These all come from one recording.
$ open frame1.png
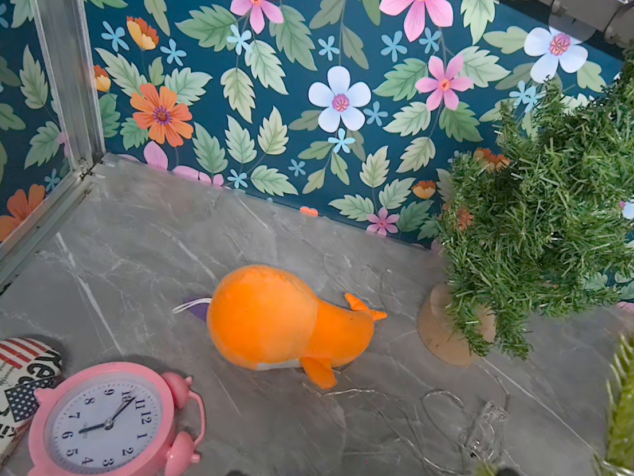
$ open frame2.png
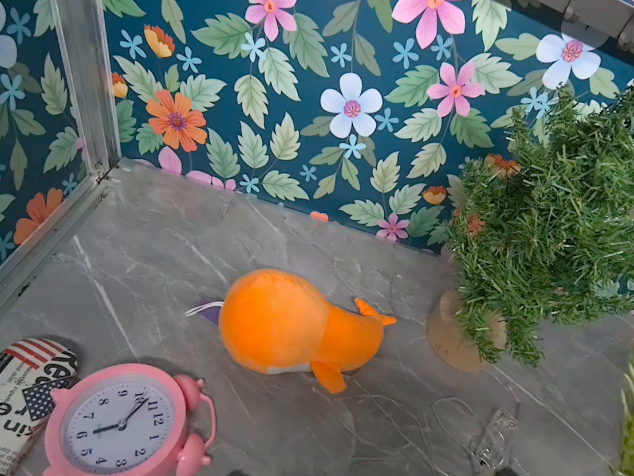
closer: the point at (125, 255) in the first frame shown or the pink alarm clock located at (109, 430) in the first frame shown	pink alarm clock located at (109, 430) in the first frame shown
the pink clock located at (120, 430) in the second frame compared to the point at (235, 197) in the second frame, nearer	pink clock located at (120, 430) in the second frame
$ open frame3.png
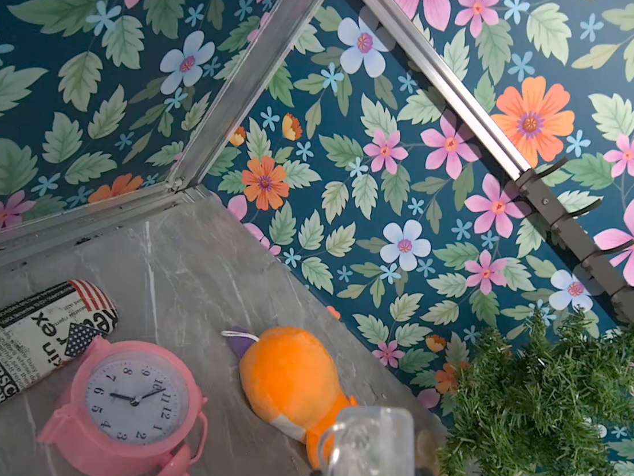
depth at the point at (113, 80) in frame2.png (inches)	24.0
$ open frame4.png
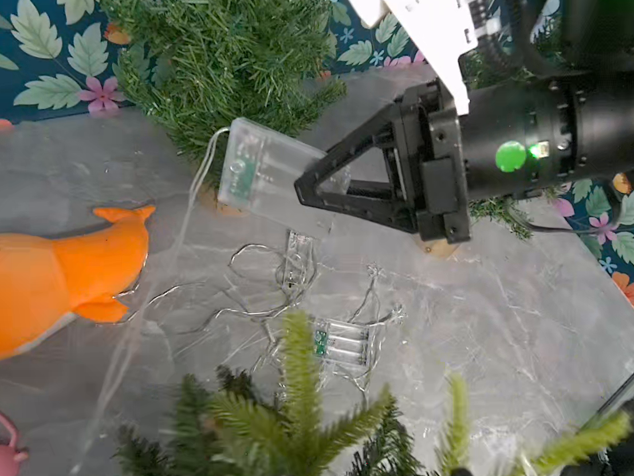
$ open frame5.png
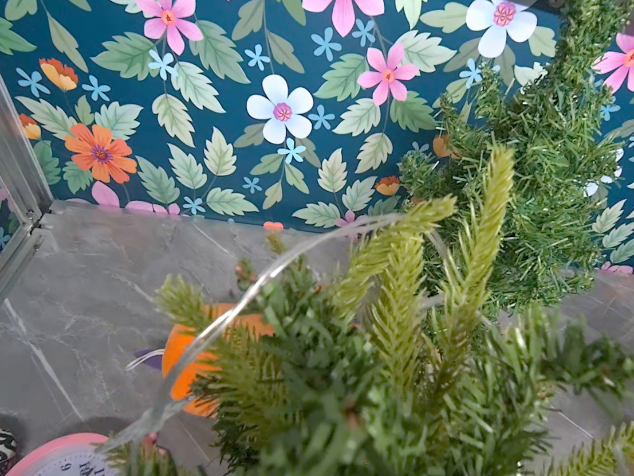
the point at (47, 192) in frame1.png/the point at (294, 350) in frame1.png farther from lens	point at (47, 192) in frame1.png
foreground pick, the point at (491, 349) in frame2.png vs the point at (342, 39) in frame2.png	point at (491, 349) in frame2.png
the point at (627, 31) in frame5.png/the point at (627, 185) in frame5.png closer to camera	point at (627, 31) in frame5.png
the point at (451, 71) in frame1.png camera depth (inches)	20.3
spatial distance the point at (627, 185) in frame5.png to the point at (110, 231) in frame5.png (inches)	32.1
